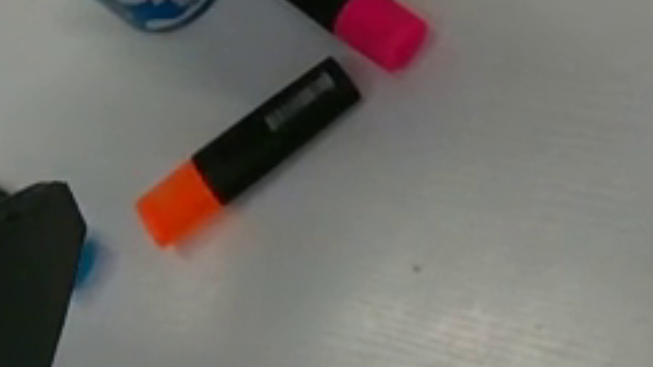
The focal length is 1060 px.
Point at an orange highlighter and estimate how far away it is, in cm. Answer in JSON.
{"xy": [249, 149], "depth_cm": 43.5}
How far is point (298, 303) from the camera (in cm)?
41.8
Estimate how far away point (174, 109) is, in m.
0.473
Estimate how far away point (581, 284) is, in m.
0.384
